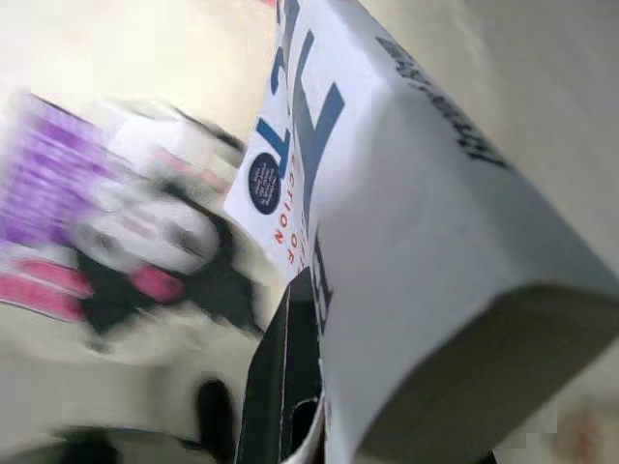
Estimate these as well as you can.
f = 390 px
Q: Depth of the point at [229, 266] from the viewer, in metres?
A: 0.34 metres
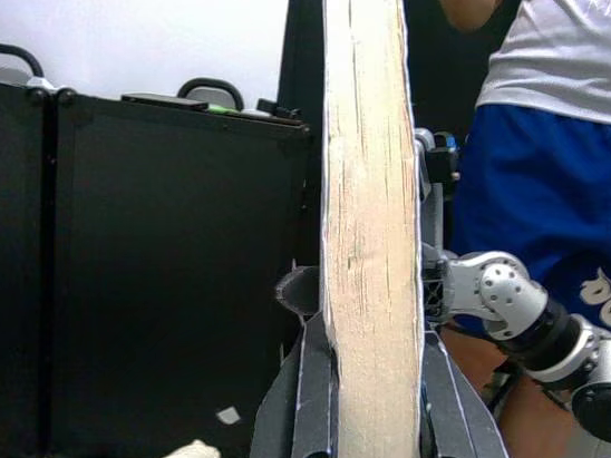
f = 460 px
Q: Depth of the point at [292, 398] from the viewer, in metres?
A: 0.07 metres
